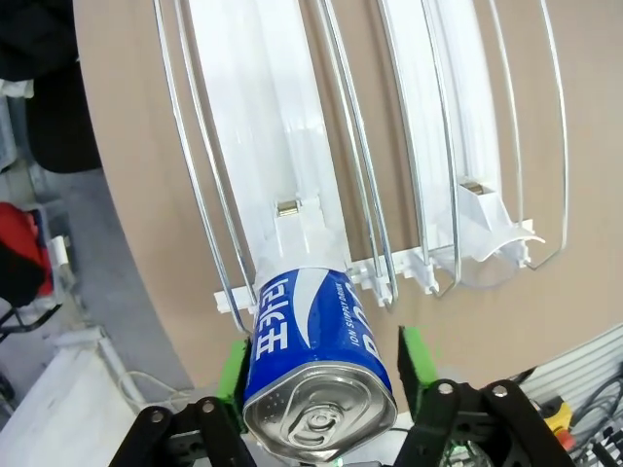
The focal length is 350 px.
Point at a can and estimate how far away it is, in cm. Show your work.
Position in the image: (310, 335)
Edge pixels: (243, 391), (374, 341)
Span in the image = sqrt((374 - 243)^2 + (391 - 341)^2) = 140 px
Actual span ≈ 4.7 cm
Distance from the camera = focal length * actual span / span in the image = 350 * 4.7 / 140 = 11.8 cm
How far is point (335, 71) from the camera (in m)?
0.19
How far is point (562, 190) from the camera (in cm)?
23.7
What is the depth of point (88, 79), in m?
0.18
